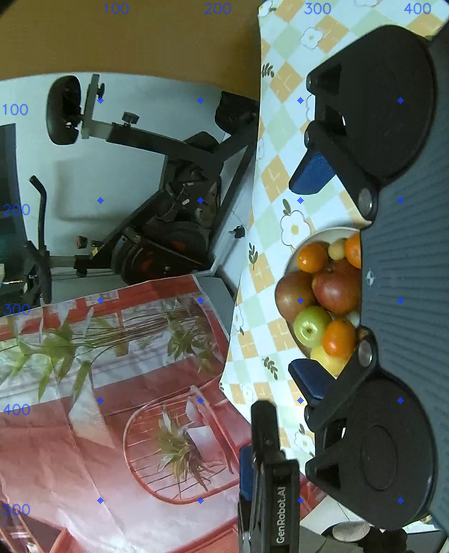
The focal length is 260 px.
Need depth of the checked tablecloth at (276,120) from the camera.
about 328 millimetres
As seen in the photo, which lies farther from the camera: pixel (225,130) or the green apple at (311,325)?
pixel (225,130)
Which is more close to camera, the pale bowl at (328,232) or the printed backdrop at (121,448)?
the pale bowl
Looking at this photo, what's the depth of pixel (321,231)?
about 286 millimetres
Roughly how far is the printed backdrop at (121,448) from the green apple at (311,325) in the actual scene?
about 774 millimetres
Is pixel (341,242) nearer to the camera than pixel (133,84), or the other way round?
pixel (341,242)
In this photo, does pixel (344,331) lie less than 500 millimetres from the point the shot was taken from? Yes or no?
yes
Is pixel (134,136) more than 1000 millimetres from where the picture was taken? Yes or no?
no
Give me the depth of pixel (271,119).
about 337 millimetres
